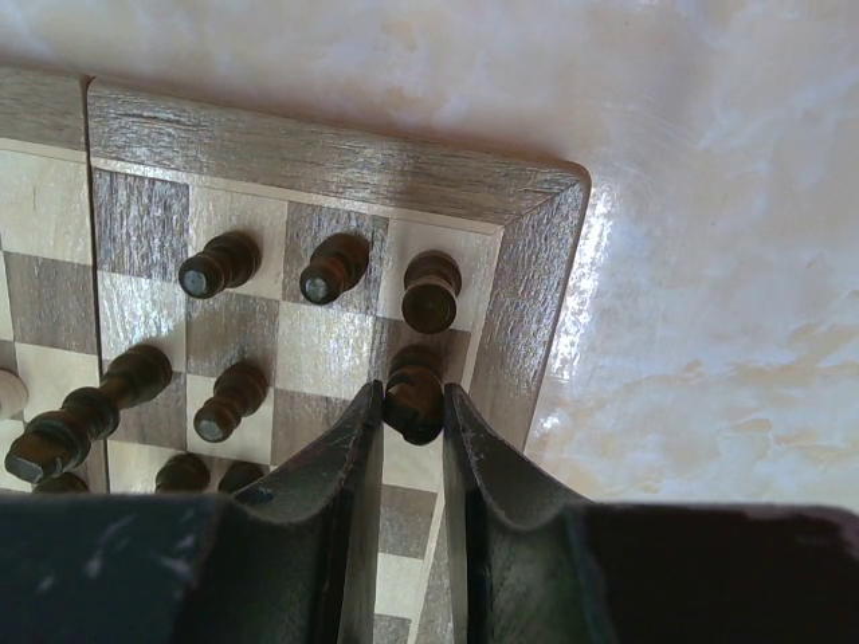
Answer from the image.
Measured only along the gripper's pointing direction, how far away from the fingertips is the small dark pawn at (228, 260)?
about 0.025 metres
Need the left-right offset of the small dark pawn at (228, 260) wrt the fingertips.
left 0.051 metres
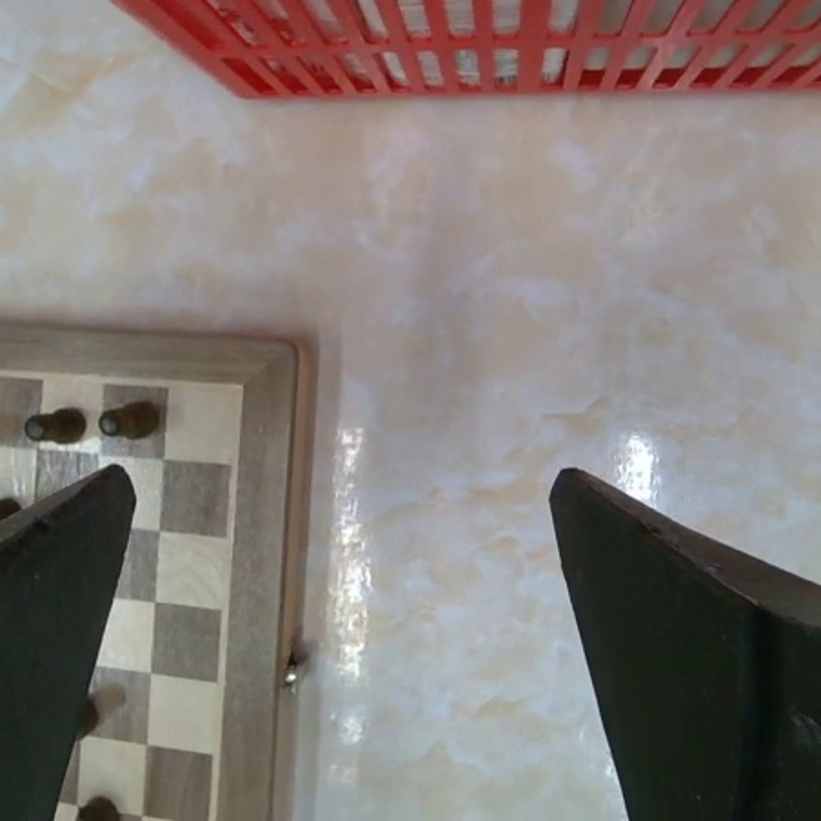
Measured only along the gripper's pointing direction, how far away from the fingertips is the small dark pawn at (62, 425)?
about 0.099 metres
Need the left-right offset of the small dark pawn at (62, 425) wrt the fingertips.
left 0.119 metres
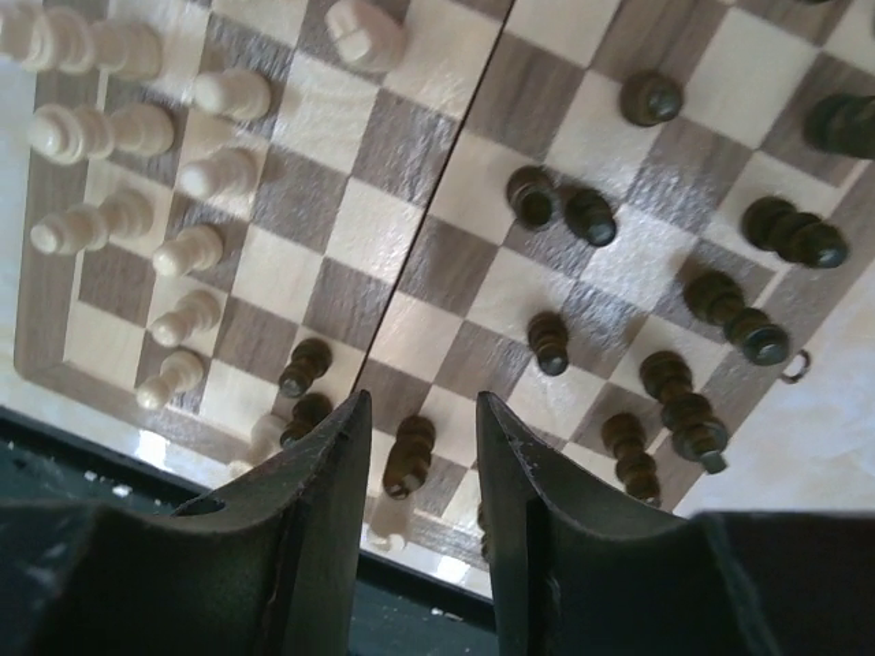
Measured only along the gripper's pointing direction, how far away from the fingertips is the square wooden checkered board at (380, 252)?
about 0.067 metres
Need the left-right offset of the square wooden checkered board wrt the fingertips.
left 0.017 metres
